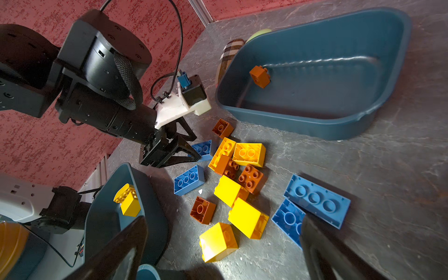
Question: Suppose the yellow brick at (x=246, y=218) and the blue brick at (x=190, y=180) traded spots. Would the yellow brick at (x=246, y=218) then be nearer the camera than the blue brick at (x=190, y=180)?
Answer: no

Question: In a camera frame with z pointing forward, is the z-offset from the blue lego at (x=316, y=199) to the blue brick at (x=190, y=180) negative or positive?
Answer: positive

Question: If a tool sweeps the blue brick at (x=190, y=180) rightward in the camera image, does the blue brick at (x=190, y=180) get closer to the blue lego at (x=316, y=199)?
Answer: yes

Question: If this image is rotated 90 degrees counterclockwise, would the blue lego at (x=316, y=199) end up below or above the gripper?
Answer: above

